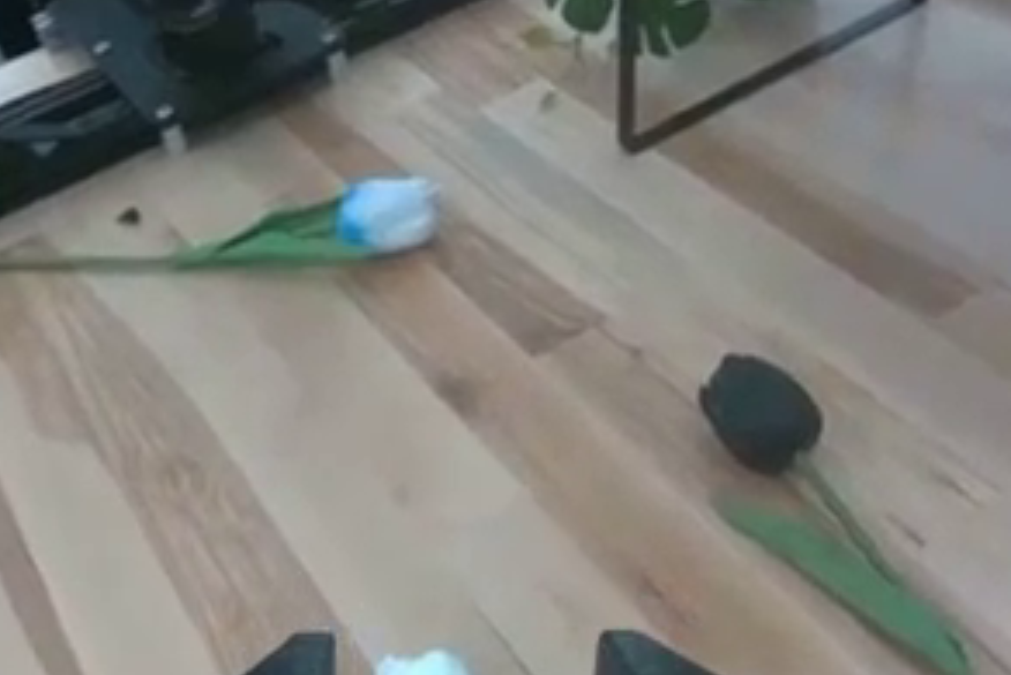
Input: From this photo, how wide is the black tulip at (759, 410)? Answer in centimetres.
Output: Around 4.1 centimetres across.
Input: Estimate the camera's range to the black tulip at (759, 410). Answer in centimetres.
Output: Roughly 40.0 centimetres from the viewpoint.
